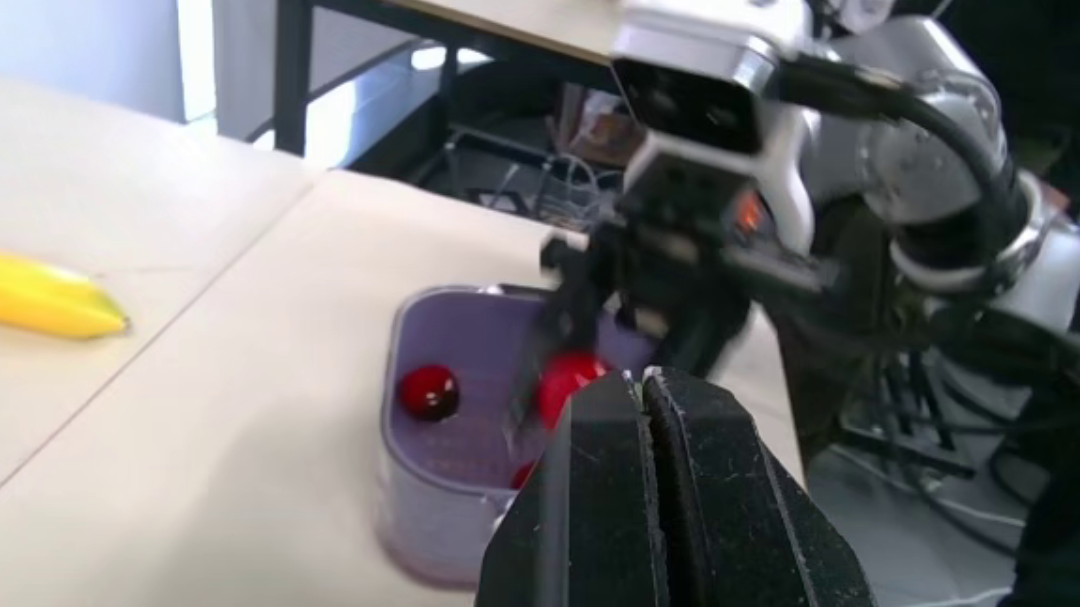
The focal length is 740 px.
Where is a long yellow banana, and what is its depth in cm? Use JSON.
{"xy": [19, 292], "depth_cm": 38.5}
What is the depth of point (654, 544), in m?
0.062
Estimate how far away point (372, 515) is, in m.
0.347
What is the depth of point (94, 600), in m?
0.285
